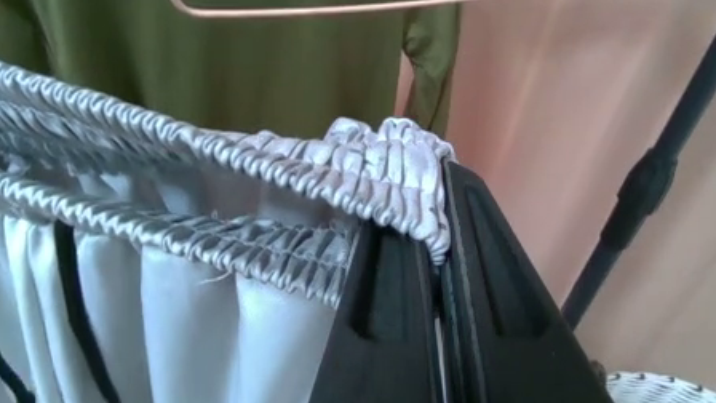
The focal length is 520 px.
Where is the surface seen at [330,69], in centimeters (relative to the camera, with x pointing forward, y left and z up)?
(61.6, 3.1, 15.4)

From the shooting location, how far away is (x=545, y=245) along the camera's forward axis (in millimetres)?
809

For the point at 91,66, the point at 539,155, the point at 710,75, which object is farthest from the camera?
the point at 539,155

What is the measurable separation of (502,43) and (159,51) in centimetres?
40.4

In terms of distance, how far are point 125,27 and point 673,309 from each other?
848mm

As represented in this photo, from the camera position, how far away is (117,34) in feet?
1.765

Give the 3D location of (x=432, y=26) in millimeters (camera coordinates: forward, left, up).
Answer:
(604, -88, 204)

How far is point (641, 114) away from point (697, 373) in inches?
19.77

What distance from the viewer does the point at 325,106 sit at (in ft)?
2.094

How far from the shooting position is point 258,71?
584mm

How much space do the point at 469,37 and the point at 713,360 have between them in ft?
2.187

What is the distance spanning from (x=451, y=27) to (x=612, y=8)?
18.7 centimetres

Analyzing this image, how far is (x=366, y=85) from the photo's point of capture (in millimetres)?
648

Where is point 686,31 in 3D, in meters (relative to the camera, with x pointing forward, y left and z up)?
(0.566, -0.375, 0.194)

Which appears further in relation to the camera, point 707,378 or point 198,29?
point 707,378

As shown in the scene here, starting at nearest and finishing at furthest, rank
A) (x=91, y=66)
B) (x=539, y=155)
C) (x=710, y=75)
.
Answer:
1. (x=710, y=75)
2. (x=91, y=66)
3. (x=539, y=155)

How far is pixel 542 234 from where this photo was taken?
0.797 m

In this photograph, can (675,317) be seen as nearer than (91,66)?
No

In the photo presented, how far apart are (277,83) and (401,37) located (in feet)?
0.521

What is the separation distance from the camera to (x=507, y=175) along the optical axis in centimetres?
75.9

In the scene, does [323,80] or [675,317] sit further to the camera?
[675,317]

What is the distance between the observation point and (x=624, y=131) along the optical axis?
2.167ft

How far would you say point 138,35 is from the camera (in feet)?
1.773
